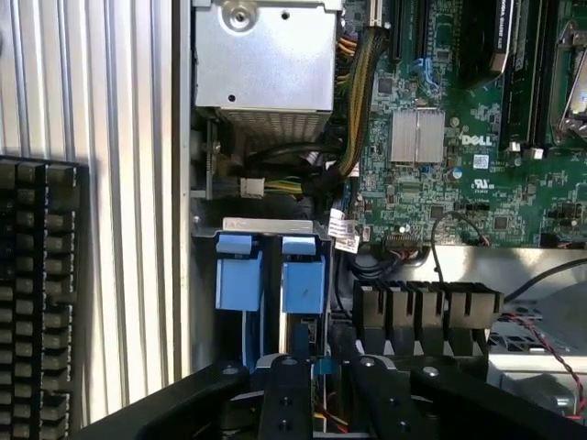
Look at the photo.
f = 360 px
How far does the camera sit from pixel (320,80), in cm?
16.3 cm
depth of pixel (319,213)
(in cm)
26.6 cm
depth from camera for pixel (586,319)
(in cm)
25.2 cm
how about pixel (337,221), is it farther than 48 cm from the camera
No
